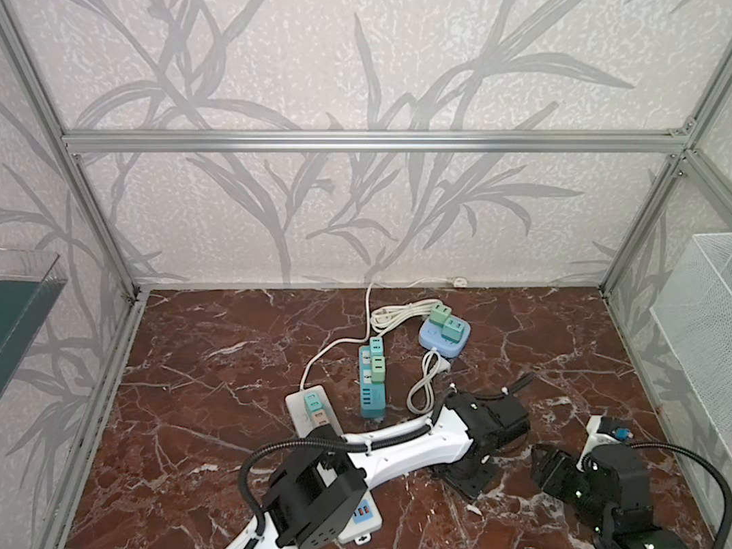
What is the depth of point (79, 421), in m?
1.072
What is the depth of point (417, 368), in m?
1.089
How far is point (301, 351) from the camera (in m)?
1.132
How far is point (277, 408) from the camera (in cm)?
103.5
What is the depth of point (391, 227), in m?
1.166
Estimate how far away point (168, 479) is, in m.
0.936
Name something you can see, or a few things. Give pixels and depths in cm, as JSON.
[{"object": "teal green usb adapter", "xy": [452, 328], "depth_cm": 107.5}, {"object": "white bundled strip cable", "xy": [383, 317], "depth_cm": 115.4}]
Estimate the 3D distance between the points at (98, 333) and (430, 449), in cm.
87.5
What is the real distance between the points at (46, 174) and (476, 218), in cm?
89.0
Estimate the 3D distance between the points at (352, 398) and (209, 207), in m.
0.527
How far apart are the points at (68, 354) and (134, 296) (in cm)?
27.4
